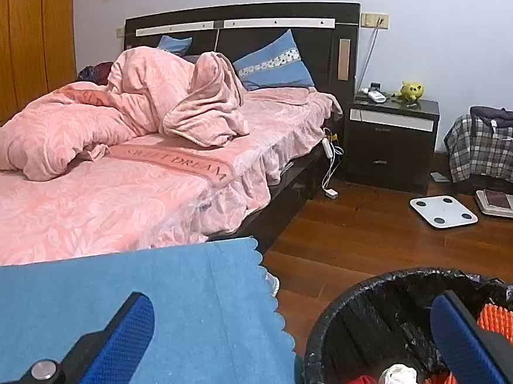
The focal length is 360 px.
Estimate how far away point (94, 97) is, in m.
1.26
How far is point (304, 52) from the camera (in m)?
2.13
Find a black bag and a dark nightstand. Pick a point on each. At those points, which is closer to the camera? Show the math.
Black bag: pixel (412, 284), depth ≈ 51.2 cm
Dark nightstand: pixel (392, 140), depth ≈ 185.1 cm
Comparison: 51.2 < 185.1
Closer to the camera: black bag
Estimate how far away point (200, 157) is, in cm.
115.0
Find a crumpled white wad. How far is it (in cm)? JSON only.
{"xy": [399, 382], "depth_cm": 40.2}
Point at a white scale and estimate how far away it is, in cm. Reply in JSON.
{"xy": [442, 211], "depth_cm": 174.3}
